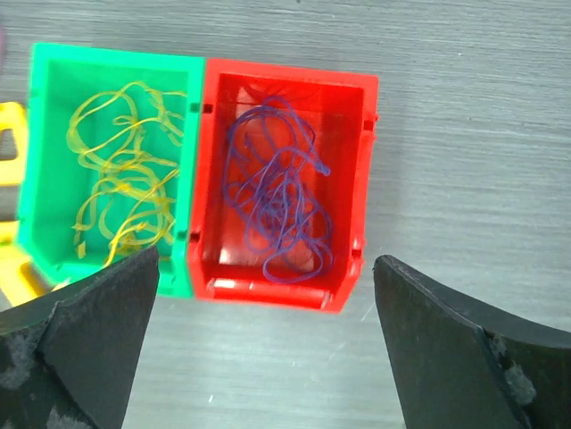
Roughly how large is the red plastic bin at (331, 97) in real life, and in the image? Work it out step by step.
True size ≈ 17.7 cm
Edges: (270, 304), (294, 67)
Size in pixels = √((294 - 270)² + (304 - 67)²) = 238 px
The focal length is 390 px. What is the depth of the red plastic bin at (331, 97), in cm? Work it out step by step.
Distance from the camera = focal length · true size / size in pixels = 390 · 17.7 / 238 = 29.0 cm
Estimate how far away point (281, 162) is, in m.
0.338
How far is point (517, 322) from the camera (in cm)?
8.2
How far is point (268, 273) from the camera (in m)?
0.320
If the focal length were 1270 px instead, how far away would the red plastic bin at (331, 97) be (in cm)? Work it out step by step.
Distance from the camera = focal length · true size / size in pixels = 1270 · 17.7 / 238 = 94.4 cm
